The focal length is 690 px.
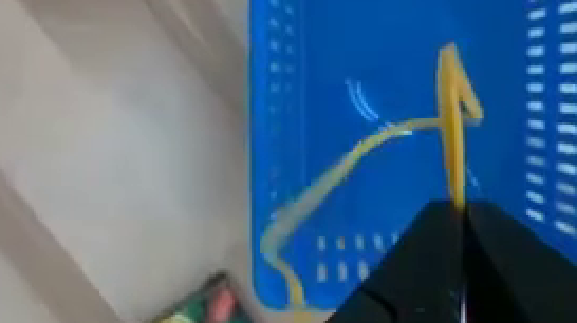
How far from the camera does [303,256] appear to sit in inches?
10.50

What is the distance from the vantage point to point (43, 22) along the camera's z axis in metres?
0.27

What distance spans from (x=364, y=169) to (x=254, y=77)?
0.254 feet

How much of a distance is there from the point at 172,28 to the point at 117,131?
0.04m

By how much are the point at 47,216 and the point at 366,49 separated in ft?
0.45

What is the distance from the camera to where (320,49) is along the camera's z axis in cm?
26.6

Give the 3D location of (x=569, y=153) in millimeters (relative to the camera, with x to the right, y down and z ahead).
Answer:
(98, -3, 228)

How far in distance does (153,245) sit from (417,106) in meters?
0.12

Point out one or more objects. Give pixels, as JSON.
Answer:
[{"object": "blue basket", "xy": [423, 43]}, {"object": "thin tan rubber band", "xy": [334, 178]}]

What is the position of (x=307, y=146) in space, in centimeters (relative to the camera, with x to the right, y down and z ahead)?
(0.9, -0.6, 27.1)

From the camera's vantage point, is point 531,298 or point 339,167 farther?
point 339,167

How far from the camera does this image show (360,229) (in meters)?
0.27

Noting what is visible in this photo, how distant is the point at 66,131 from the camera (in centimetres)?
27.6

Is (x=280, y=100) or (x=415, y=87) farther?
(x=415, y=87)

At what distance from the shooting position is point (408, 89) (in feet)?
0.88

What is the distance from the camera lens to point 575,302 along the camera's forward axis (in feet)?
0.23

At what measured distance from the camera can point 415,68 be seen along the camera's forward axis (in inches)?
10.44
